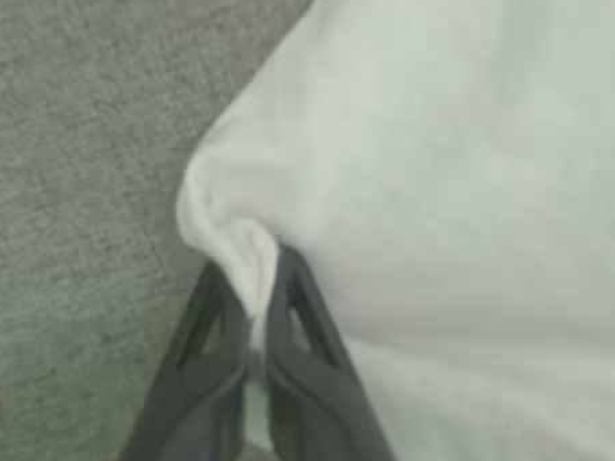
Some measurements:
1. Determine the distance from pixel (x=319, y=76) to the white sleeve seen at (x=584, y=205).
~41 mm
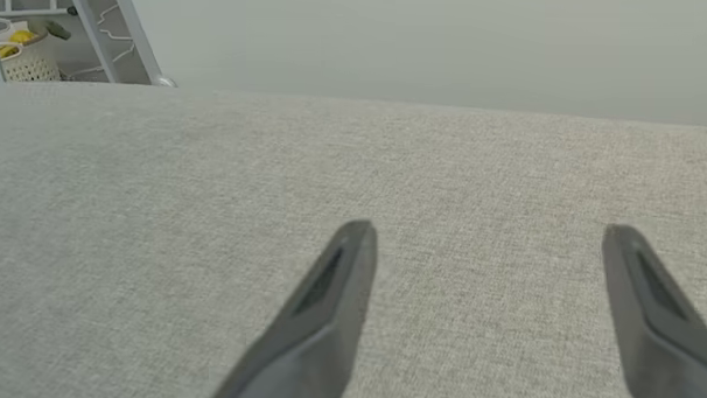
2. Determine the distance from pixel (x=148, y=279) to pixel (x=390, y=160).
~125 mm
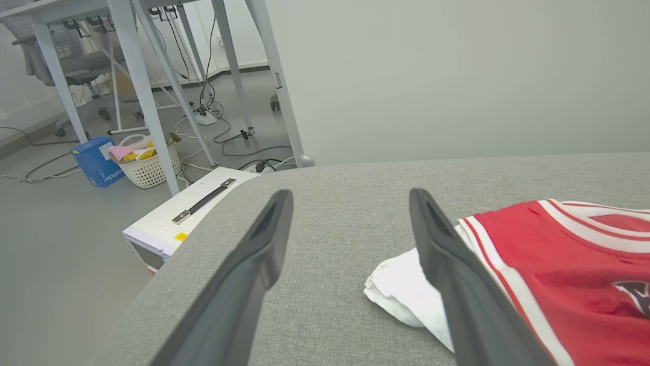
3. Determine the distance from the laundry basket seen at (x=145, y=164) to the blue box seen at (x=95, y=162).
~294 mm
